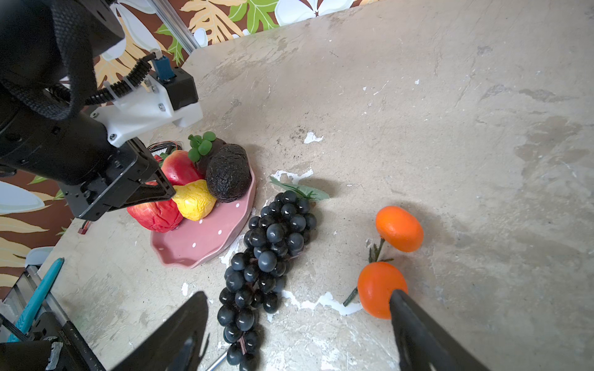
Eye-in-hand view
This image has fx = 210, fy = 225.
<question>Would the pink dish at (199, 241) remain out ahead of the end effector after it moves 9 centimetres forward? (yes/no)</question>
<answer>yes</answer>
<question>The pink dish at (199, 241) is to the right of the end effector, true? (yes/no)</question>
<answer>no</answer>
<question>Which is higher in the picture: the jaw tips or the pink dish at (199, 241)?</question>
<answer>the pink dish at (199, 241)</answer>
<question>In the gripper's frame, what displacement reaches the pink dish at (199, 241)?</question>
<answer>14.4 centimetres left, 11.9 centimetres down, 17.7 centimetres forward</answer>
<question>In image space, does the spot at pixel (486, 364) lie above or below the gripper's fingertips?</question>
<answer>below</answer>
